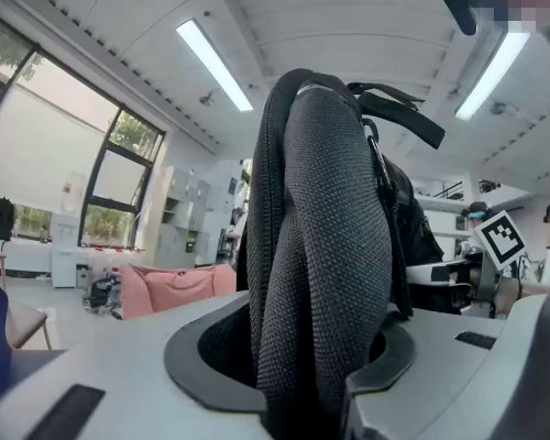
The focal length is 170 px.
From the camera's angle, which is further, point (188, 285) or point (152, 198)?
point (152, 198)

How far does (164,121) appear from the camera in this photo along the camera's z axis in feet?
7.863

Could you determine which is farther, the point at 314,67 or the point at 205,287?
the point at 314,67

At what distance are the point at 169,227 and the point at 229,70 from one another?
2343 millimetres

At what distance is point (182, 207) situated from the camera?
2598mm

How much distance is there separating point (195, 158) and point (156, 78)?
1.766 m

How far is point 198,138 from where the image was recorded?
3.120 metres

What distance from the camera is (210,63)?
1.161m

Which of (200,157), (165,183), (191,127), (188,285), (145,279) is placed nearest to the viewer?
(145,279)

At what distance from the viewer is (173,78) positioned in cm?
171.4

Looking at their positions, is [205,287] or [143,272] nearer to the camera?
[143,272]

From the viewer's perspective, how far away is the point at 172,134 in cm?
262.5

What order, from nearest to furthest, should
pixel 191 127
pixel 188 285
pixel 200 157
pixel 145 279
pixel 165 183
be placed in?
pixel 145 279
pixel 188 285
pixel 165 183
pixel 191 127
pixel 200 157

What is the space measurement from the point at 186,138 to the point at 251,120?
4.706ft

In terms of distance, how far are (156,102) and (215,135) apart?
1.393 m

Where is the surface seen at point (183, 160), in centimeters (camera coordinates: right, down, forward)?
(-185.4, -117.9, 299.1)

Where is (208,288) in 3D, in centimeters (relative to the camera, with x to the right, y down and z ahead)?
(-38.3, 39.7, 89.6)

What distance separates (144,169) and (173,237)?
1392 mm

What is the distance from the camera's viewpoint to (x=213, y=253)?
3343 mm

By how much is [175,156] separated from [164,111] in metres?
0.855

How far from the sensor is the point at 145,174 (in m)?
2.591

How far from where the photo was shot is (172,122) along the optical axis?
2.541 meters

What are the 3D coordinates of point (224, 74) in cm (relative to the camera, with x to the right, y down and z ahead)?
(-52.8, -146.1, 130.1)
